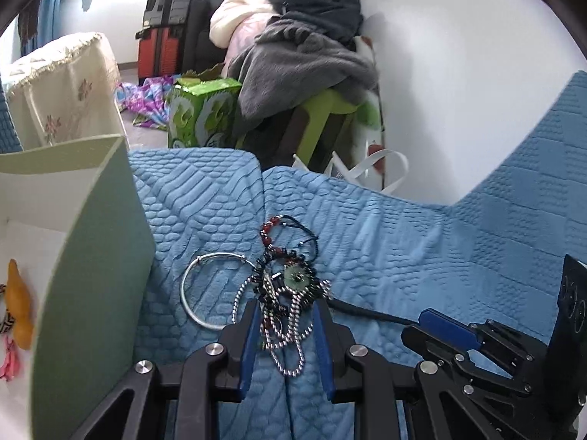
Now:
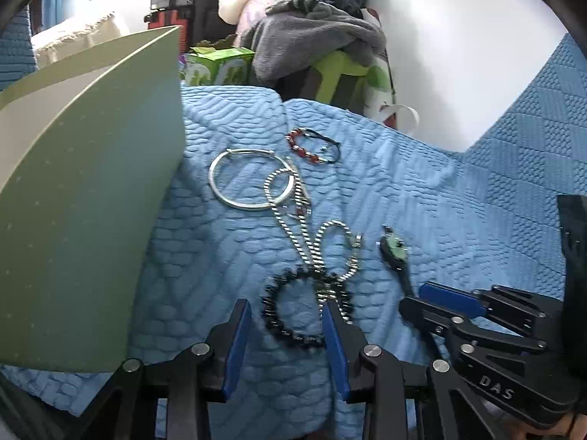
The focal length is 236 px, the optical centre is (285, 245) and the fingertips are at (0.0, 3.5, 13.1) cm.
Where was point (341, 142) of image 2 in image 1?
[321, 228]
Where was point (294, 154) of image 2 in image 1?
[268, 254]
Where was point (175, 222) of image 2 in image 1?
[153, 340]
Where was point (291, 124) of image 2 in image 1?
[268, 209]
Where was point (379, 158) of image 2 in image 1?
[360, 241]
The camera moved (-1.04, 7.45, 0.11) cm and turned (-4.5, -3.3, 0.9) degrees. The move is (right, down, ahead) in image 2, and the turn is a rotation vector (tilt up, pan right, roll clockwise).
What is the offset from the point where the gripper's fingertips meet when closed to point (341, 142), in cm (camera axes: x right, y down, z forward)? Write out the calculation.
Same point in image 1: (321, 228)
Lens distortion: too large to triangulate
Depth by eye ≈ 23.9 cm
Right of the camera ≈ 6.1 cm
Down from the camera ≈ -11.4 cm
Offset = (right, down, depth) - fingertips = (6.1, -11.4, 23.9) - (0.0, 3.5, 13.1) = (6.1, -14.9, 10.8) cm
Between the fingers? no
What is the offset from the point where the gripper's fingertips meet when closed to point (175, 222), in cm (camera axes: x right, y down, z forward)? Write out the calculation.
Same point in image 1: (153, 340)
Lens distortion: too large to triangulate
Depth by eye ≈ 14.8 cm
Right of the camera ≈ -7.5 cm
Down from the camera ≈ -1.6 cm
Offset = (right, down, depth) - fingertips = (-7.5, -1.6, 14.8) - (0.0, 3.5, 13.1) = (-7.5, -5.1, 1.7) cm
Between the fingers? no
